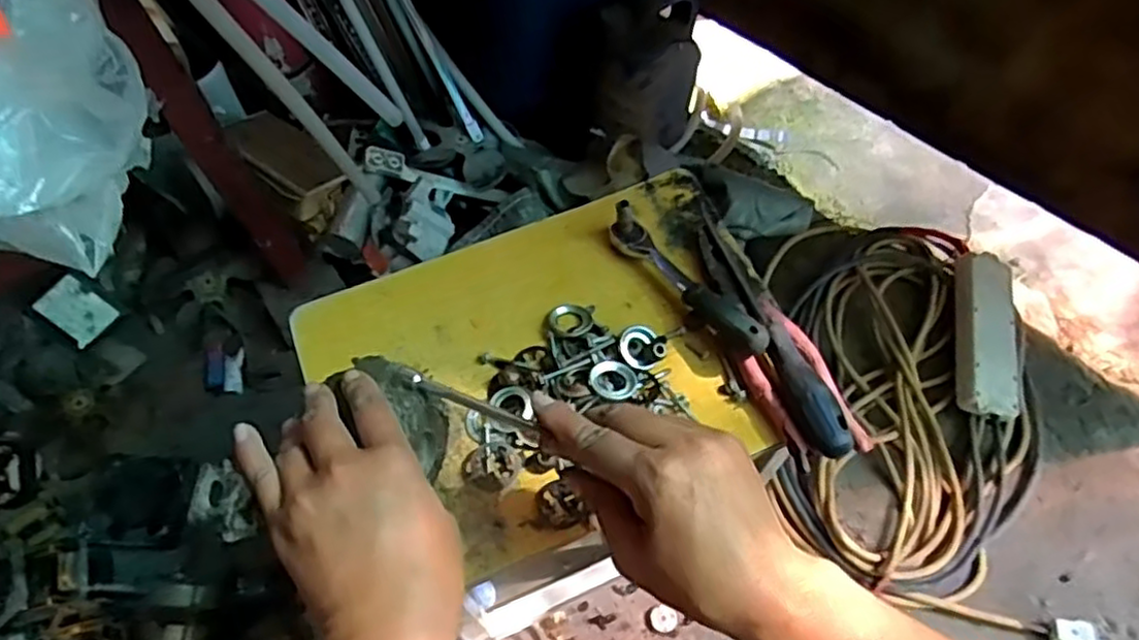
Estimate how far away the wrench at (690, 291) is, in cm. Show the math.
Edge pixels: (615, 219), (762, 353)
True span parallel to the image plane ~ 14.3 cm
Apparent span = sqrt((762 - 615)**2 + (353 - 219)**2) = 199 px
Focal length ~ 720 px
Distance = focal length * true span / apparent span = 720 * 14.3 / 199 = 51.7 cm
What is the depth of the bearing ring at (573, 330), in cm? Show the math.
Edge pixels: (545, 320), (594, 320)
True span parallel to the image plane ~ 3.6 cm
Apparent span = 594 - 545 = 49 px
Distance = focal length * true span / apparent span = 720 * 3.6 / 49 = 52.9 cm
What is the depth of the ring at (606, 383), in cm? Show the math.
Edge pixels: (588, 384), (640, 384)
True span parallel to the image plane ~ 3.5 cm
Apparent span = 640 - 588 = 52 px
Distance = focal length * true span / apparent span = 720 * 3.5 / 52 = 48.5 cm
